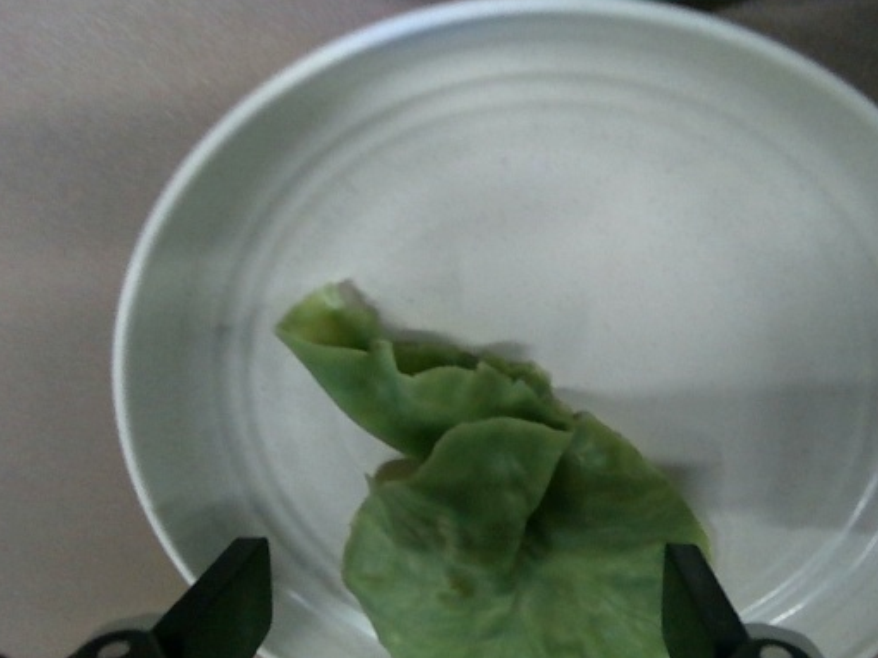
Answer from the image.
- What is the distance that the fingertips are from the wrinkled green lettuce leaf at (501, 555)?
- Close to 0.4 inches.
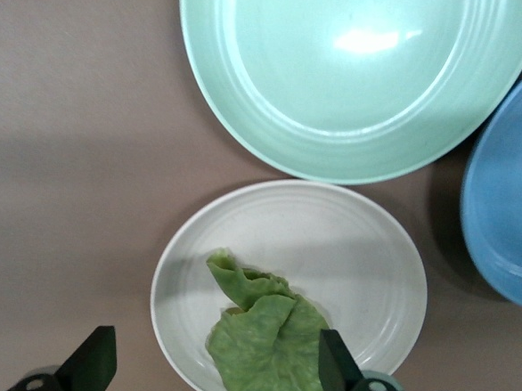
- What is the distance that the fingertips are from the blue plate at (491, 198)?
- Close to 8.4 inches.
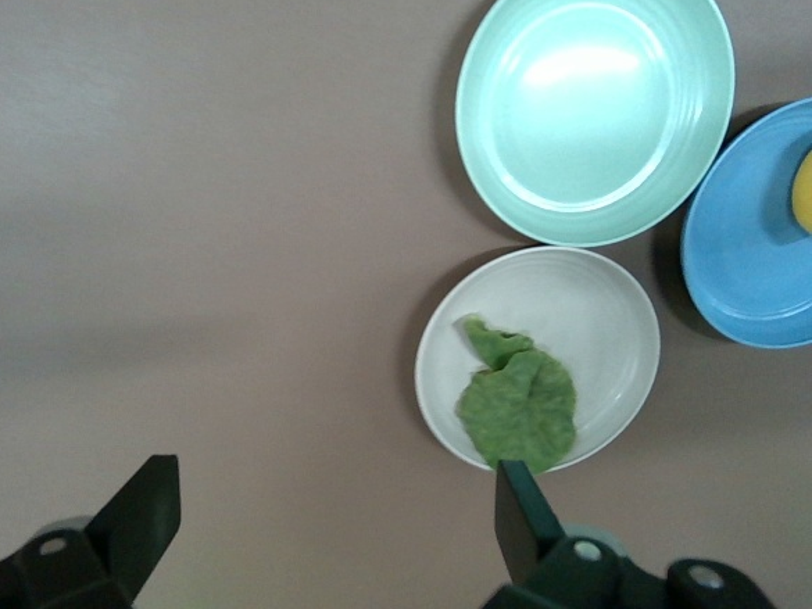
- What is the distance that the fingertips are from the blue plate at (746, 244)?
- Close to 16.6 inches.
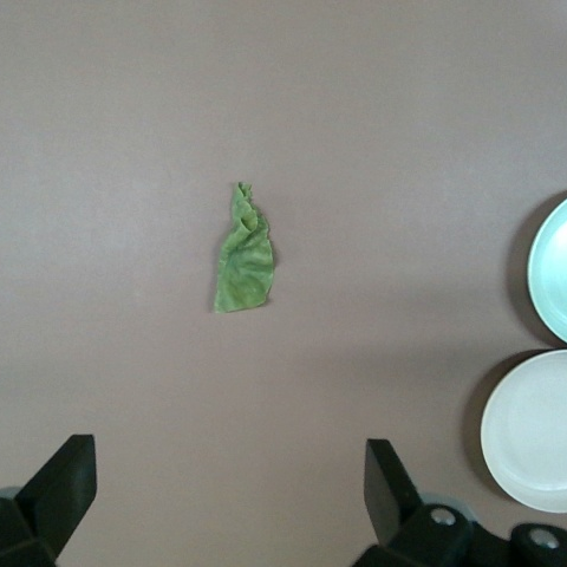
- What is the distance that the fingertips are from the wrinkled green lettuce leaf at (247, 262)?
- Close to 15.0 inches.
